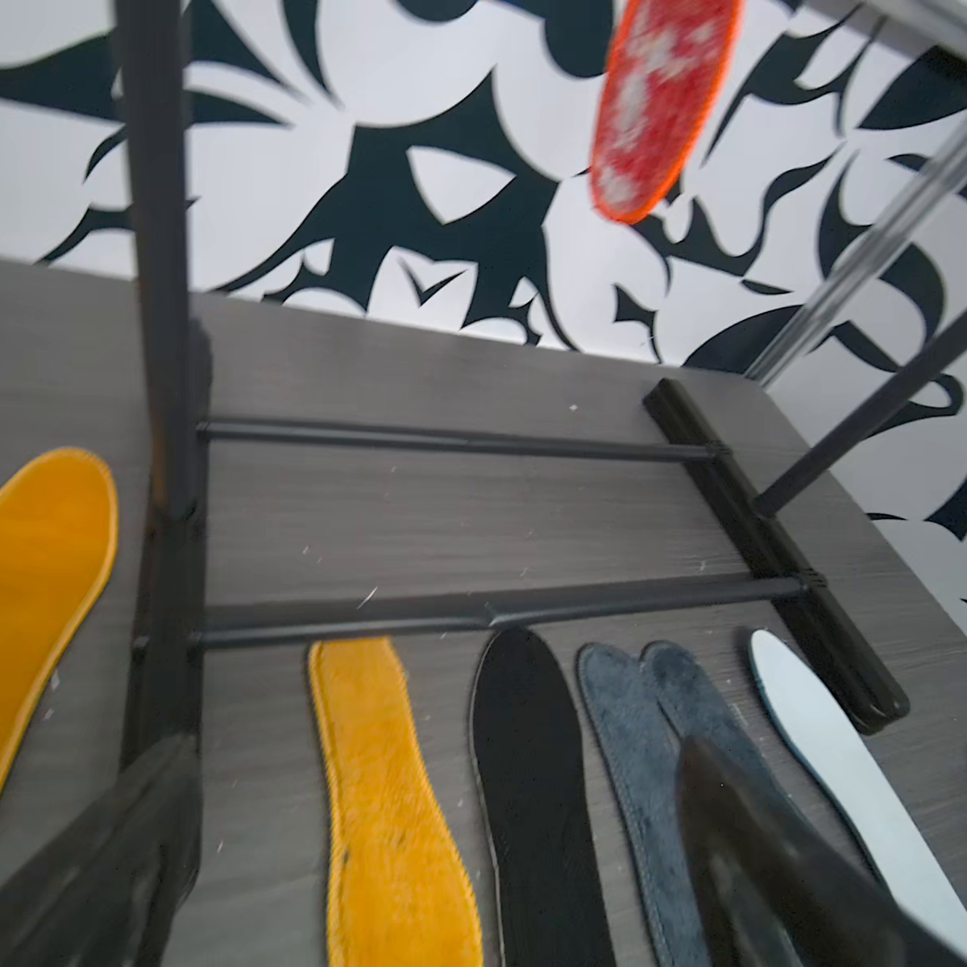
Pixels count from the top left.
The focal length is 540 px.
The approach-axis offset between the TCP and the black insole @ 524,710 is 7.5in.
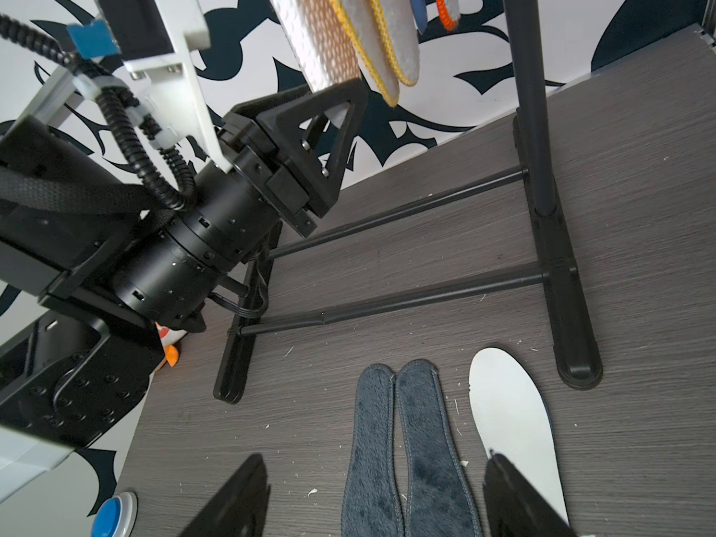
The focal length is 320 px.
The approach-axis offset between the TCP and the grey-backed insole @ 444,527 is 5.3in.
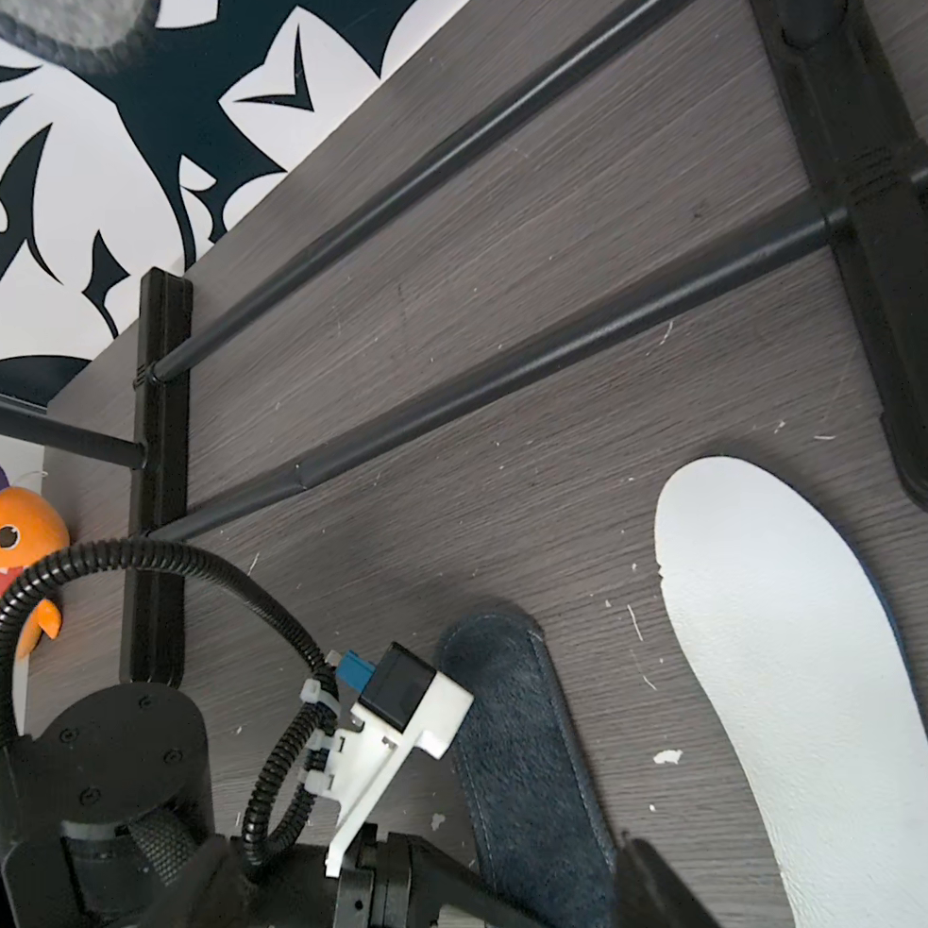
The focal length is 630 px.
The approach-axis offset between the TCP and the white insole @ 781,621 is 5.8in.
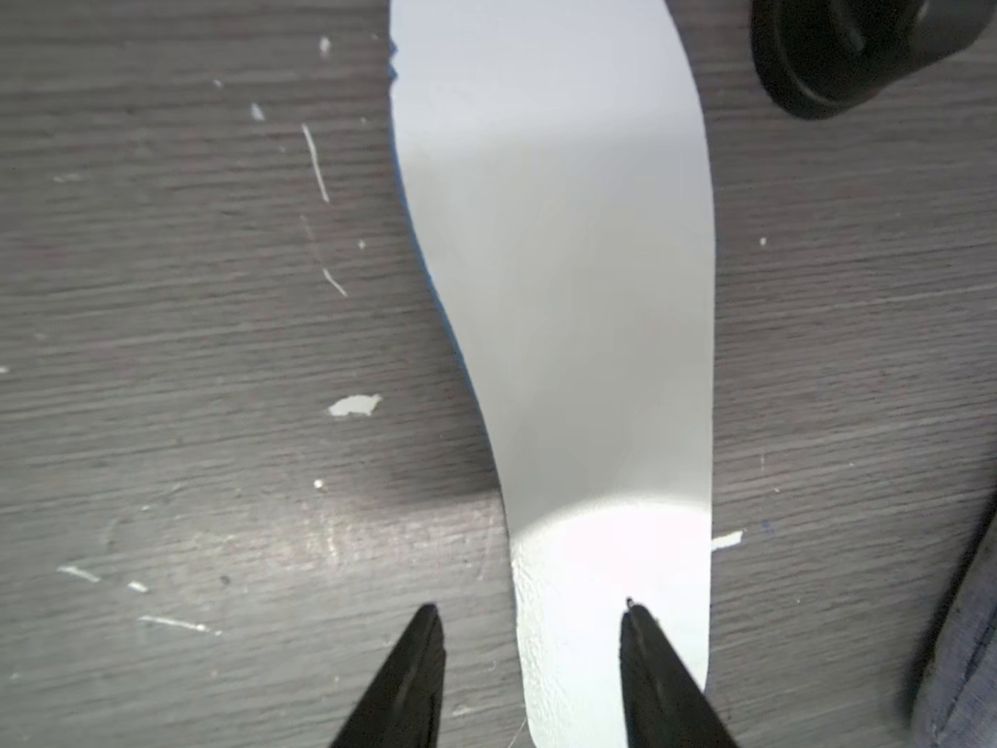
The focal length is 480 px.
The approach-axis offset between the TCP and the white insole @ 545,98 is 2.3in.
